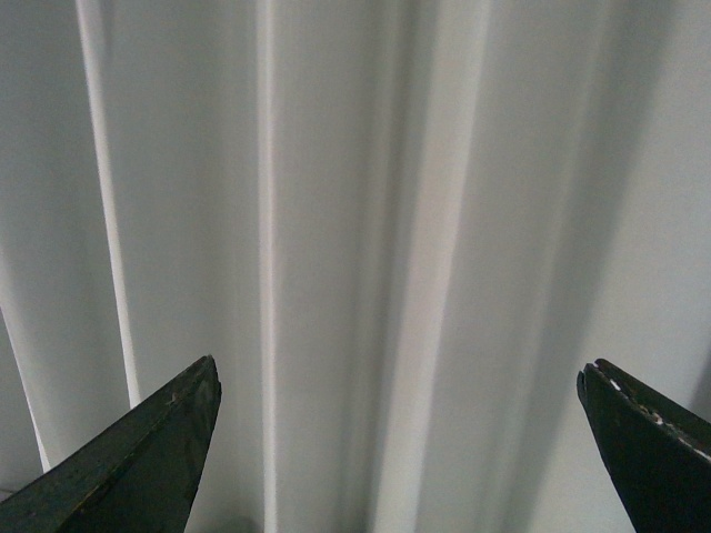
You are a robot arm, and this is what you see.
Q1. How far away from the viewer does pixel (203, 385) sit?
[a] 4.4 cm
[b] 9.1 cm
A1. b

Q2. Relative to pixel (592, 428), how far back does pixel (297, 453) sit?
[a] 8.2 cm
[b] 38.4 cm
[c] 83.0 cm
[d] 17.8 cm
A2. b

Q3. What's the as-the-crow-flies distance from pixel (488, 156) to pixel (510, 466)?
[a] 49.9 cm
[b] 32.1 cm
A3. b

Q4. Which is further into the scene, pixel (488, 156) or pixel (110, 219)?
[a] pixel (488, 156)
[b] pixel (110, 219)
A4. b

